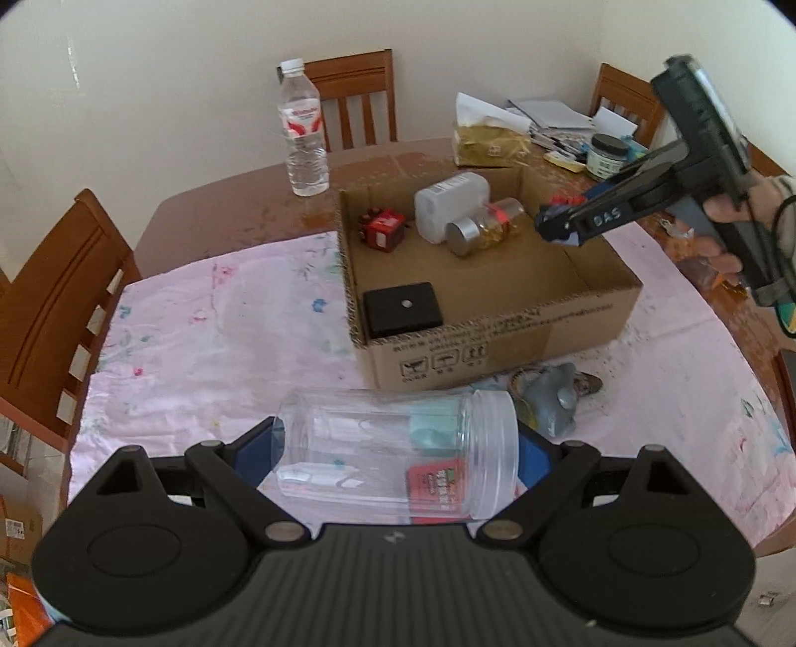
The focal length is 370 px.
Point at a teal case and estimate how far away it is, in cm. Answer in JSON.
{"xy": [433, 428], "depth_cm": 13.5}
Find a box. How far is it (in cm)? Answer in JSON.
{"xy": [498, 339], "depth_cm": 27.0}
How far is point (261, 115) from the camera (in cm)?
107.1
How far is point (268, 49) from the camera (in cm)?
89.6
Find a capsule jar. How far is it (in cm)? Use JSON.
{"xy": [485, 227], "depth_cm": 38.0}
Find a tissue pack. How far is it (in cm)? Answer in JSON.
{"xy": [490, 142], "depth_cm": 54.4}
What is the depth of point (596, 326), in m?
0.29
